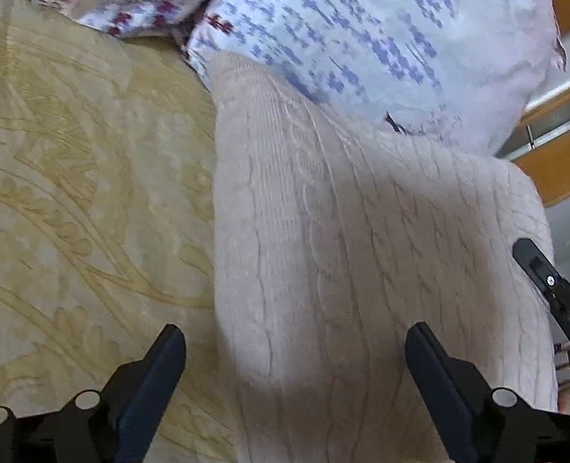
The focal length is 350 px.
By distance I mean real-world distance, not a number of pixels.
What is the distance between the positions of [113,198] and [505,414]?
0.154m

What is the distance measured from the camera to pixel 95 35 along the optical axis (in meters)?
0.157

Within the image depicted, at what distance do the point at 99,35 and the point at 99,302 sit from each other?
154 millimetres

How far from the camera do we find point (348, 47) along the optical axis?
8.45 inches

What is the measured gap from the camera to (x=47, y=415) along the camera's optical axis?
6.4 centimetres

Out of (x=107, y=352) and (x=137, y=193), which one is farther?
(x=137, y=193)

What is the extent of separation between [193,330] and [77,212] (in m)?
0.067

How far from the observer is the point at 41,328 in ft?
0.298

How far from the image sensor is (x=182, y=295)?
5.49 inches

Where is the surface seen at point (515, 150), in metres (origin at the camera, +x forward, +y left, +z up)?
(1.419, -1.138, 0.411)

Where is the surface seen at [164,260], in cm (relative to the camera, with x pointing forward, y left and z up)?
(14.0, 5.0, -1.2)

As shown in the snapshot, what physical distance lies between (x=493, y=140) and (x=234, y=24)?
31.7 centimetres

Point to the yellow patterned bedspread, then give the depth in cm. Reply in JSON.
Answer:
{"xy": [16, 223], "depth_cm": 9.7}

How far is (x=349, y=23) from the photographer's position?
0.669 ft

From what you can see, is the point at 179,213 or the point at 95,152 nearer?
the point at 95,152

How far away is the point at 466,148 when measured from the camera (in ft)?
1.066

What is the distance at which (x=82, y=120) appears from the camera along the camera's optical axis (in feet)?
0.440

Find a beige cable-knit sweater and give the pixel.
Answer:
(344,268)

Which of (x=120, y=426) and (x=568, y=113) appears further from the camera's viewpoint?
(x=568, y=113)
